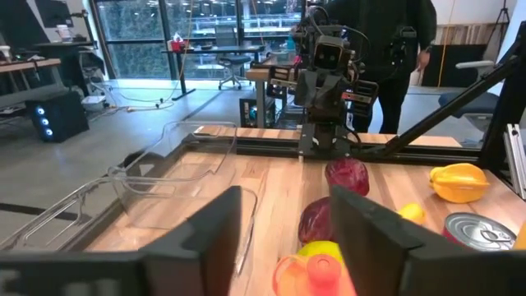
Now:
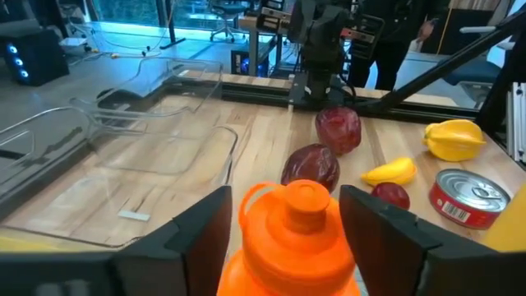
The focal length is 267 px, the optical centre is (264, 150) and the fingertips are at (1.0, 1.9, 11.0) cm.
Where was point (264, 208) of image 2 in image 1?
[291, 276]
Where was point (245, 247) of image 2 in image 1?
out of view
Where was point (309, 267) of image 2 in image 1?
out of view
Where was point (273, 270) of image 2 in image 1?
out of view
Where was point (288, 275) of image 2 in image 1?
out of view
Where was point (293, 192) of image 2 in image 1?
[313, 265]
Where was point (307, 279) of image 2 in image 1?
out of view
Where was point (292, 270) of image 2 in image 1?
out of view
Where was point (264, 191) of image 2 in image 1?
[289, 262]
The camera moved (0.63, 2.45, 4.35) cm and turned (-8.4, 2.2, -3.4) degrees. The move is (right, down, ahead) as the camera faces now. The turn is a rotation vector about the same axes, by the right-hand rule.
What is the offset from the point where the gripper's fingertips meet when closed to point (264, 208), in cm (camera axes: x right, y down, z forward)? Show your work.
In image 1: (291, 276)
Lens distortion: small, but there's too little parallax to triangulate reliably
Depth by eye ≈ 10.8 cm
Right of the camera = (x - centre x) * depth / focal length = (264 - 264) * 10.8 / 267 = 0.0 cm
Down from the camera = (y - centre y) * depth / focal length = (208 - 150) * 10.8 / 267 = 2.3 cm
Offset = (right, down, depth) - fingertips = (0.0, 2.3, 10.8) - (1.0, 1.9, 11.0) = (-1.0, 0.4, -0.2) cm
Between the fingers? yes
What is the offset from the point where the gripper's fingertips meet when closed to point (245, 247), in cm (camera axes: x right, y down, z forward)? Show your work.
In image 1: out of view, so can't triangulate
Depth by eye ≈ 10.3 cm
Right of the camera = (x - centre x) * depth / focal length = (245 - 264) * 10.3 / 267 = -0.7 cm
Down from the camera = (y - centre y) * depth / focal length = (247 - 150) * 10.3 / 267 = 3.7 cm
Offset = (right, down, depth) - fingertips = (-0.7, 3.7, 10.3) - (1.0, 1.9, 11.0) = (-1.7, 1.8, -0.7) cm
Between the fingers? maybe
